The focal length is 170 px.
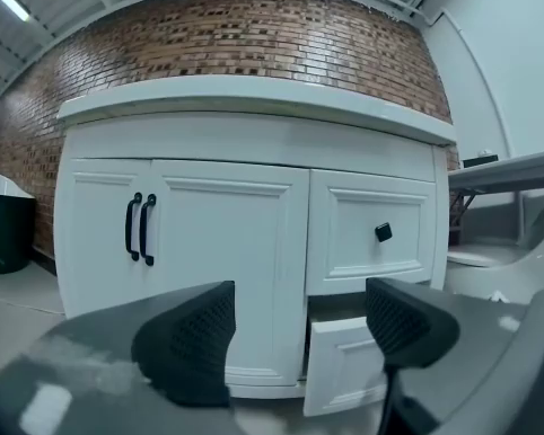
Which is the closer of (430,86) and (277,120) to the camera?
(277,120)

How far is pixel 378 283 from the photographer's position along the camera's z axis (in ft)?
0.247

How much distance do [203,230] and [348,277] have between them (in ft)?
0.837

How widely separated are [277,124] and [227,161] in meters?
0.106

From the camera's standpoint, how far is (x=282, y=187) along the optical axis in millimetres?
269

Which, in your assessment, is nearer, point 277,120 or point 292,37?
point 277,120

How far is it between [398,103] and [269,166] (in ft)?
3.230

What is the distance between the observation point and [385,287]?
69mm

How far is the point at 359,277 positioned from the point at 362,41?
1.336 metres

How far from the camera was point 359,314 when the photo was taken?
28.1 centimetres

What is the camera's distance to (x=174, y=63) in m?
0.672

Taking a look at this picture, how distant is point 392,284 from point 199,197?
277 mm

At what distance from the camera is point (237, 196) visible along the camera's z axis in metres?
0.272

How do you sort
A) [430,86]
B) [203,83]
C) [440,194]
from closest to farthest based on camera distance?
[203,83] → [440,194] → [430,86]

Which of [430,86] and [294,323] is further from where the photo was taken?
[430,86]

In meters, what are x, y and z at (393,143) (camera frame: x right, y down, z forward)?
(0.237, -0.141, 0.262)

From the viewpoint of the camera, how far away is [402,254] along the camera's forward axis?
276 mm

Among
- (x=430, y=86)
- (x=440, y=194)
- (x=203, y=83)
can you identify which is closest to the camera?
(x=203, y=83)

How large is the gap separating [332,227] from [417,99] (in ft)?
3.678

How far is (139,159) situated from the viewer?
26.8 centimetres

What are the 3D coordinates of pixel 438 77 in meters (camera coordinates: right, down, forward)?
(1.204, -1.002, 0.625)

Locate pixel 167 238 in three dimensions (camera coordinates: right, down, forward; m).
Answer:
(-0.177, 0.039, 0.275)

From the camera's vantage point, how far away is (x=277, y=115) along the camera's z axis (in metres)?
0.263
